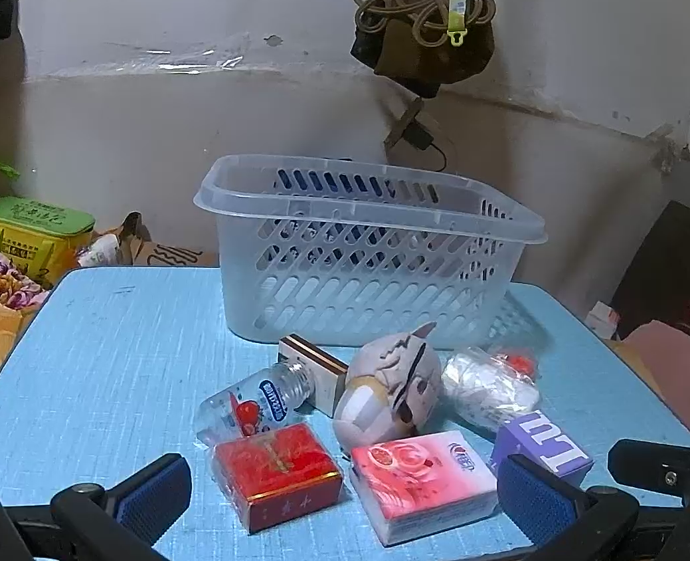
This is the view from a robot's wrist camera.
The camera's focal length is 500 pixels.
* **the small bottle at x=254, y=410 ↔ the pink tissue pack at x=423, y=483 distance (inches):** 4
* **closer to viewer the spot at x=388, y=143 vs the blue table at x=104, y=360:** blue table at x=104, y=360
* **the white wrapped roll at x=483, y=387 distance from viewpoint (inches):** 12
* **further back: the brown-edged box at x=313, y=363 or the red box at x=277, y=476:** brown-edged box
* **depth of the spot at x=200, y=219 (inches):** 46
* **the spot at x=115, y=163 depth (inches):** 43
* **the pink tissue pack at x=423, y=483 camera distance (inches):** 10
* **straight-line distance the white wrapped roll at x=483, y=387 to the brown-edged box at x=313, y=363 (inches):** 5
